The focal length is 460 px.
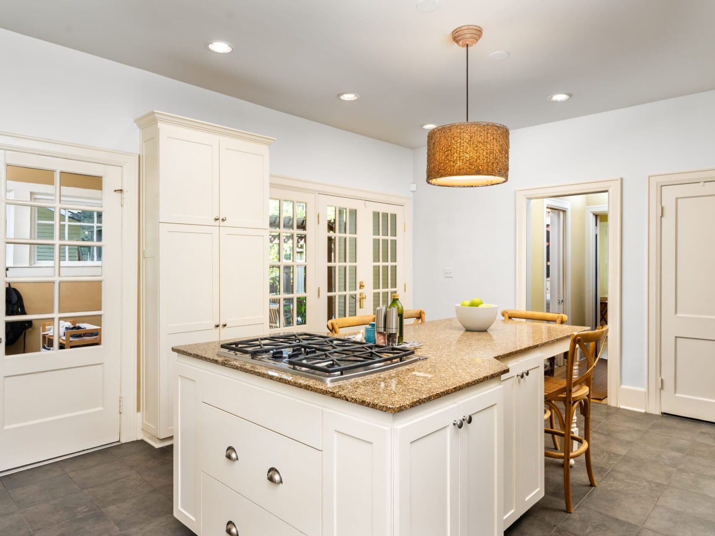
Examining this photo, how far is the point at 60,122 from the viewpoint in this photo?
2.98 m

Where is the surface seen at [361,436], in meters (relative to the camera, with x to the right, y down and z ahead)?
(0.01, 0.49, 1.32)

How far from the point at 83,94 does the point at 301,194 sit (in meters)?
1.96

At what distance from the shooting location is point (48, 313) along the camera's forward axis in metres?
2.93

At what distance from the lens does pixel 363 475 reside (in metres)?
1.31

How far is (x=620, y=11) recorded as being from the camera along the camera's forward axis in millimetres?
2514

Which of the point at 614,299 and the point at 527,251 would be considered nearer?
the point at 614,299

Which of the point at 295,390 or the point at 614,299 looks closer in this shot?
the point at 295,390

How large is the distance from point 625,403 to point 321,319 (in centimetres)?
290

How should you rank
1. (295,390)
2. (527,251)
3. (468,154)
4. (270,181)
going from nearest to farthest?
(295,390)
(468,154)
(270,181)
(527,251)

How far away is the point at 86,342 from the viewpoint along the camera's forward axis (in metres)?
3.10

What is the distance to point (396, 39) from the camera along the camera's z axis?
2842 millimetres

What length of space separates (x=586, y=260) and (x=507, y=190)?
254 centimetres

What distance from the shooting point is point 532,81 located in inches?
138

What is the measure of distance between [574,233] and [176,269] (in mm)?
5463

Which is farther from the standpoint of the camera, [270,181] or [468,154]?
[270,181]

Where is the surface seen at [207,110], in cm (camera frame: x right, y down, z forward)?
(-122, -128, 373)

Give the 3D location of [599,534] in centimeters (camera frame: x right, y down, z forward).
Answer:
(113, 125, 213)

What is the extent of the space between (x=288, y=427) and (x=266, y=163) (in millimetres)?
2578

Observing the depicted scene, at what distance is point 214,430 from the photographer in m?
1.88

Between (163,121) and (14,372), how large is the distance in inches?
72.0

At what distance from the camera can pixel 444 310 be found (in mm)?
5426

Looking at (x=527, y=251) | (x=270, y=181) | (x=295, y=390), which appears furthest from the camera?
(x=527, y=251)
